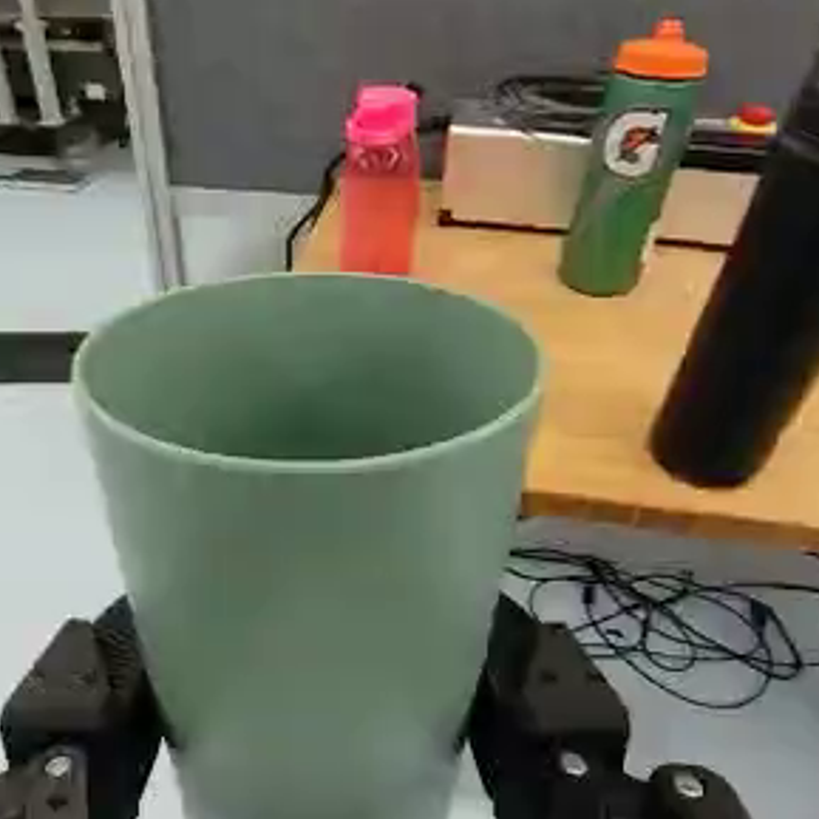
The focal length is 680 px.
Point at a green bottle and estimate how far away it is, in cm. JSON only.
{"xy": [656, 75], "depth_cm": 52.8}
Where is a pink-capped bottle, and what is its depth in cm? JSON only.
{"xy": [381, 185], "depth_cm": 57.0}
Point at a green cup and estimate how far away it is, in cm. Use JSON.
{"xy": [310, 440], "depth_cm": 15.6}
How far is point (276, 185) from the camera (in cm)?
100.5
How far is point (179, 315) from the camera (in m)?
0.133
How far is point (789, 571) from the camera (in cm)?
120.5
